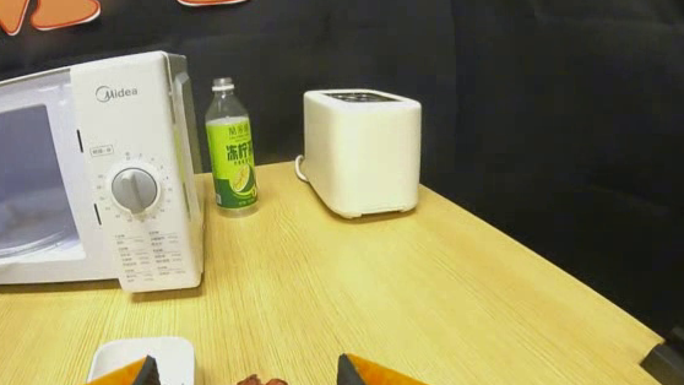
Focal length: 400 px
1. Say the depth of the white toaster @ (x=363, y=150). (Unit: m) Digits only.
0.459
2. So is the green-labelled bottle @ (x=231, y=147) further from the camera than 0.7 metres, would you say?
No
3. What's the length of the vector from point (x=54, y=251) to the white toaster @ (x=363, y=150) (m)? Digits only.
0.377
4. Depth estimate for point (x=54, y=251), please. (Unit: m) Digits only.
0.328
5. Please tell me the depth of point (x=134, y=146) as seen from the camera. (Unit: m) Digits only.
0.274
